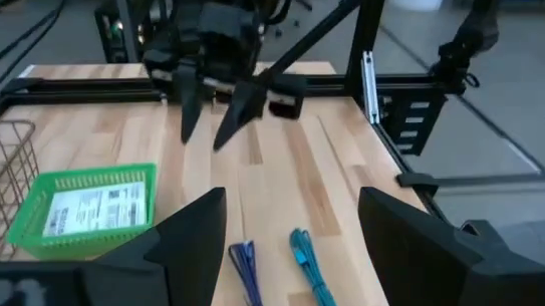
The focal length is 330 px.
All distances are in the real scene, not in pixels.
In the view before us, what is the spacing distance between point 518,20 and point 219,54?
5.719 metres

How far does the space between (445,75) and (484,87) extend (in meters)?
2.641

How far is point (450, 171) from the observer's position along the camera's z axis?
2.007 meters

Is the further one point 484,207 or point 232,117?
point 484,207

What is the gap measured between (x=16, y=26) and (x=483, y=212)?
4207 millimetres

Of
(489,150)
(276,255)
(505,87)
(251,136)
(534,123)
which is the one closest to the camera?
(276,255)

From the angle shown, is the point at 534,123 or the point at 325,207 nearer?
the point at 325,207

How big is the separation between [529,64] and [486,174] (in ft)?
7.247

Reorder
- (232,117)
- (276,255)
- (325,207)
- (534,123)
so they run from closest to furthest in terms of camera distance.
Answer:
(232,117), (276,255), (325,207), (534,123)

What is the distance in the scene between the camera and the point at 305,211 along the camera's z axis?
47.7cm

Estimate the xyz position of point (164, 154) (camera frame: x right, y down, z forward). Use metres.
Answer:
(-0.187, 0.002, 0.556)

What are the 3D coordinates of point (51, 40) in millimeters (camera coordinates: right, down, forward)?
(-2012, -1024, 2875)

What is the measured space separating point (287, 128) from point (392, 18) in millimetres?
3934

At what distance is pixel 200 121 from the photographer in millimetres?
637

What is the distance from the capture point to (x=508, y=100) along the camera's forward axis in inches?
108.69

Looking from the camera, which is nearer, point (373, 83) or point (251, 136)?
point (251, 136)

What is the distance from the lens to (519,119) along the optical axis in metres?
2.522

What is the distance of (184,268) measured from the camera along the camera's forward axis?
67mm

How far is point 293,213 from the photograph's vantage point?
0.473 meters

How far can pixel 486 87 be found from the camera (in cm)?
292.5

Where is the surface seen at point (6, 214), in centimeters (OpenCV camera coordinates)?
(-36.4, 8.4, 43.5)

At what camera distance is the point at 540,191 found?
75.69 inches

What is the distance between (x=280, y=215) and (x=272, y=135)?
19.2 cm
